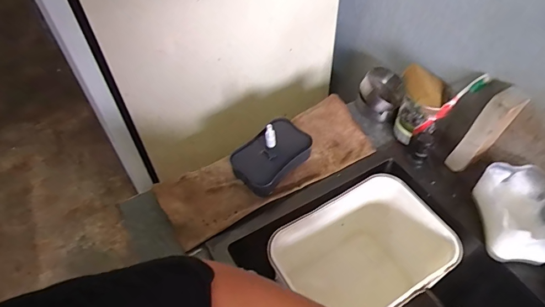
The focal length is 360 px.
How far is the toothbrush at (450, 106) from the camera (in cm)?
64.1
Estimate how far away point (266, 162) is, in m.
0.615
